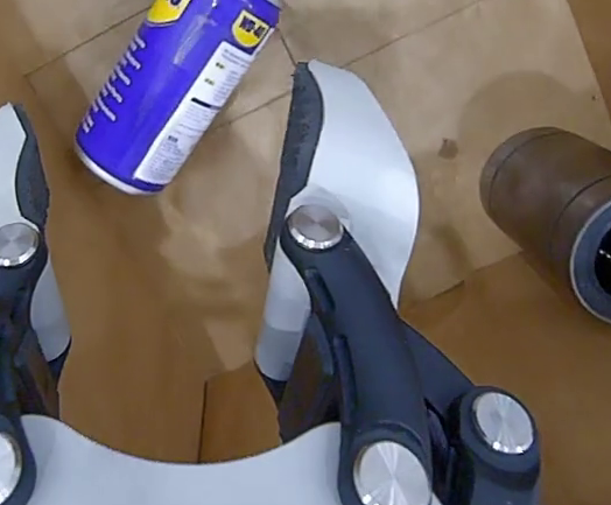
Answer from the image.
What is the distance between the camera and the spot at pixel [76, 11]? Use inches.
8.4 in, roughly.
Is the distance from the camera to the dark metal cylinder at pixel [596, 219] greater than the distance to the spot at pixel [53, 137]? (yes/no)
no
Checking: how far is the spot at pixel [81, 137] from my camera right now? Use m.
0.208 m.
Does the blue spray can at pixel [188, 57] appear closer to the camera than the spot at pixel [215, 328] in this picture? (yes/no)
yes
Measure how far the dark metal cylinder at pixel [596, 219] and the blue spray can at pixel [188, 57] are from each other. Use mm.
I get 146 mm.
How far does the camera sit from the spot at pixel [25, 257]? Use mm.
Looks like 81 mm.
